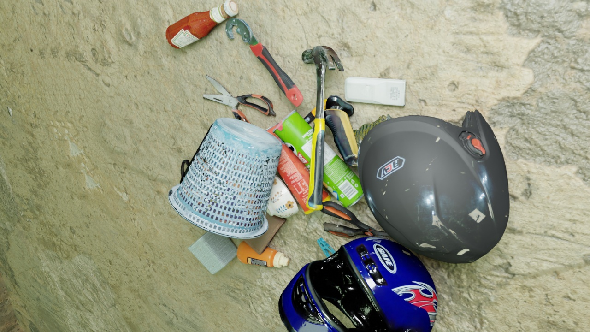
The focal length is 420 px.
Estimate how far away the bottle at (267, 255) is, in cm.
116.5
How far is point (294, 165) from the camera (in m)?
0.943
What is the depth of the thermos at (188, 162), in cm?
113.7
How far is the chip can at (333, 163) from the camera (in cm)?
91.8
